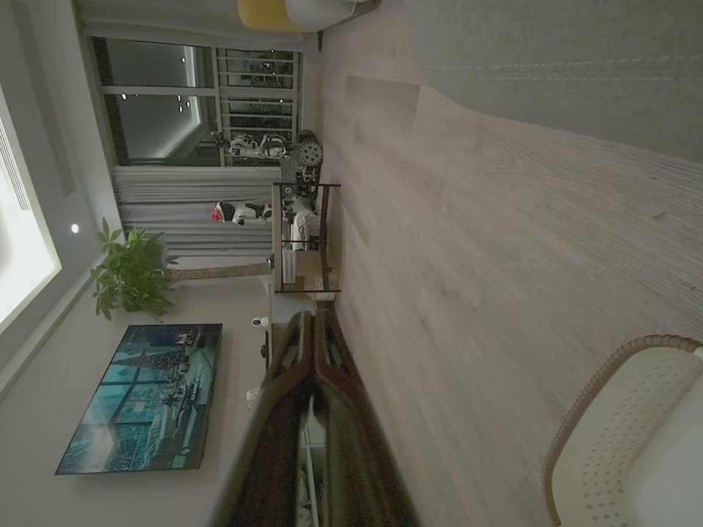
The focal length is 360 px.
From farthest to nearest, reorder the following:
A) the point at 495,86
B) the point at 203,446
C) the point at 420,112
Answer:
the point at 203,446 → the point at 420,112 → the point at 495,86

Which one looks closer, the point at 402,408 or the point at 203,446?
the point at 402,408

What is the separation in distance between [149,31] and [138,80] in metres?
0.598

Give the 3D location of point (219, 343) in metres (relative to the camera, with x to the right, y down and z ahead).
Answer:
(-0.965, 0.591, 2.588)

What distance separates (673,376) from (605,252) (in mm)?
219

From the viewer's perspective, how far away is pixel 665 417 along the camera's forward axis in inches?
17.25

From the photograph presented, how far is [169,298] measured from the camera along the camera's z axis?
10.032ft

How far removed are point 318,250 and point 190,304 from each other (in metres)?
1.254

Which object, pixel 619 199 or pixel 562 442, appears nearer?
pixel 562 442

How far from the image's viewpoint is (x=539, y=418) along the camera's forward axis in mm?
721

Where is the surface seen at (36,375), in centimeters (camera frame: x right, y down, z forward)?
(-228.5, 82.2, 239.1)

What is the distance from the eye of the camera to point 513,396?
792mm

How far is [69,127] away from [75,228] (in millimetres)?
966

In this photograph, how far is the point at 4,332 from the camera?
2456mm

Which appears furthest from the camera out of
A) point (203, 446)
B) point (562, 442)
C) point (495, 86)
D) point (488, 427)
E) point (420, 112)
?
point (203, 446)

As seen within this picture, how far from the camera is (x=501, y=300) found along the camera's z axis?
2.697 ft

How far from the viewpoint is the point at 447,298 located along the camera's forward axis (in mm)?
1067

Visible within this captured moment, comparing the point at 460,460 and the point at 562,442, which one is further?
the point at 460,460

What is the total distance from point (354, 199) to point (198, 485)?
1741 millimetres

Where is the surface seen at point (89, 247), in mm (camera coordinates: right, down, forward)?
(-2755, -163, 3565)

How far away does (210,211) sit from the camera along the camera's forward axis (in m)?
3.618

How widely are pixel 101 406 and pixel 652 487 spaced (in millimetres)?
2633

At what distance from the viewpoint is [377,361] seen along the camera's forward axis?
173.6 cm
